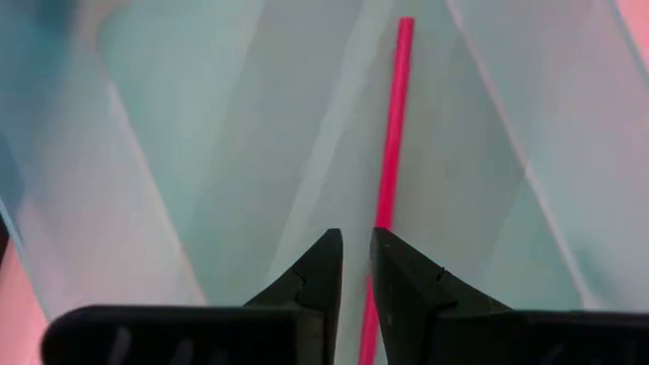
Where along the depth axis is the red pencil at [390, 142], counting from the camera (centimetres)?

Looks like 15 cm.

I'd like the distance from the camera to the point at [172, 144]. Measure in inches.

Looks like 7 in.

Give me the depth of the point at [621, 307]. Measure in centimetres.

Depth: 14 cm.

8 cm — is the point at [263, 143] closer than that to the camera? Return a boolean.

False

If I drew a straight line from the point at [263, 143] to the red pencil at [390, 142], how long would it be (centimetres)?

They're about 6 cm apart.

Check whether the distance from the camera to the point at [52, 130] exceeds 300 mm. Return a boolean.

False

